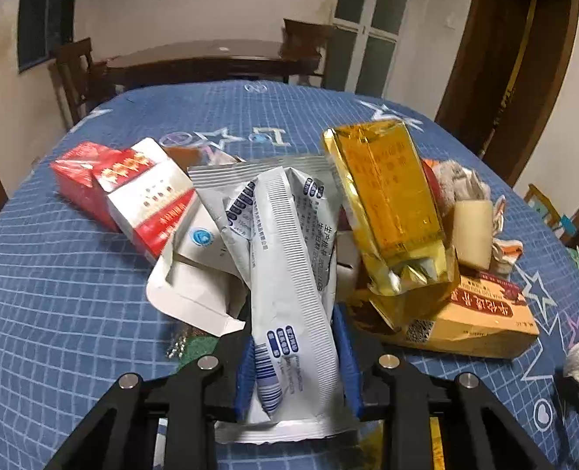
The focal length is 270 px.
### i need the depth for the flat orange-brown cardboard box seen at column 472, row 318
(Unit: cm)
12.5 centimetres

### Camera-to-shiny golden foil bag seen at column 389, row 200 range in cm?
10.6 centimetres

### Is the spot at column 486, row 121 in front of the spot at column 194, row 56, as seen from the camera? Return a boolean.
false

